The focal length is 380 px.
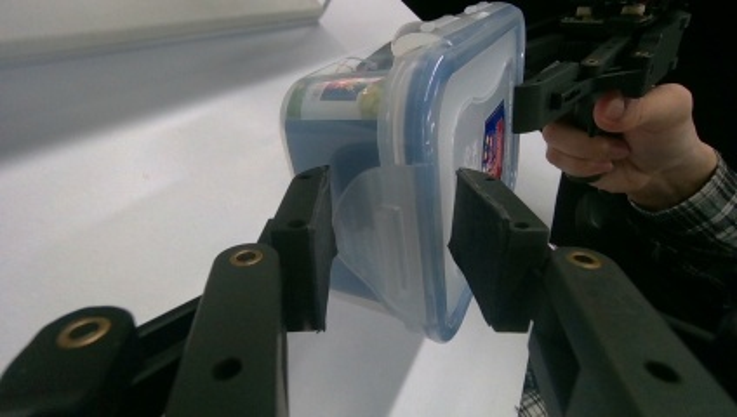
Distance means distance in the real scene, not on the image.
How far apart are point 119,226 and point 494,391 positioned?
0.680ft

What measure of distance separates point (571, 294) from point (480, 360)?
17.4 cm

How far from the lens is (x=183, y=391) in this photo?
47mm

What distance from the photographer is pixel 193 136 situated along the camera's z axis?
20.0cm

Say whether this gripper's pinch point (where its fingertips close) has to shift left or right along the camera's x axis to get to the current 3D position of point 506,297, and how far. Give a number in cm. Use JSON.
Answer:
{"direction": "right", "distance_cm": 2.1}

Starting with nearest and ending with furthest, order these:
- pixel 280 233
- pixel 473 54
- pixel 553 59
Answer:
pixel 280 233
pixel 473 54
pixel 553 59

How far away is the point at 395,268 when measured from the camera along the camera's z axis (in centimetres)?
13.7

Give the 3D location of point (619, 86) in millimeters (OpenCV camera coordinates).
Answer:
(125, -61, 186)

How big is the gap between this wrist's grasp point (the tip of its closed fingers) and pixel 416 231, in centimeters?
1.2

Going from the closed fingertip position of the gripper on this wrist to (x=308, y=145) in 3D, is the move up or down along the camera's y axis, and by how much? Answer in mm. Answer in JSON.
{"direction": "up", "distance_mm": 26}

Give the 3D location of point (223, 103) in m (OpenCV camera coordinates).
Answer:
(-0.087, -0.063, 0.225)

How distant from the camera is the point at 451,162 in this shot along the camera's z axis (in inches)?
4.97

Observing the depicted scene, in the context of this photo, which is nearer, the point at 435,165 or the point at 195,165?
the point at 435,165

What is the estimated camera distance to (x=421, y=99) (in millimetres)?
102

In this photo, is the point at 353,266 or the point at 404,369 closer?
the point at 353,266

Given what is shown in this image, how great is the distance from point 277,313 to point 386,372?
138mm

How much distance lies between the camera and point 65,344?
0.180 feet

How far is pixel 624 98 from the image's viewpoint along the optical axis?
7.98 inches

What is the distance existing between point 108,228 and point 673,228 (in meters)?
0.385

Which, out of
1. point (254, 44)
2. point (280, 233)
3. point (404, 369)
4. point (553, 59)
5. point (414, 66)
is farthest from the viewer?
point (254, 44)

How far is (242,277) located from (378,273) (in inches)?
3.24

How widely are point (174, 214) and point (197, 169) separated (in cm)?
3.0

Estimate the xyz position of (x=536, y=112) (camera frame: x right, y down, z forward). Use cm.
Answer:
(7.7, -4.5, 17.3)

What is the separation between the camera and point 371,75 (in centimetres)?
12.7

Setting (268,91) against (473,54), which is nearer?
(473,54)

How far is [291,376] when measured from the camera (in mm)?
156

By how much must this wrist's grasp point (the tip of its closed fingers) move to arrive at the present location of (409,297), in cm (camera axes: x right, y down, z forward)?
(0.5, 3.1, 2.9)
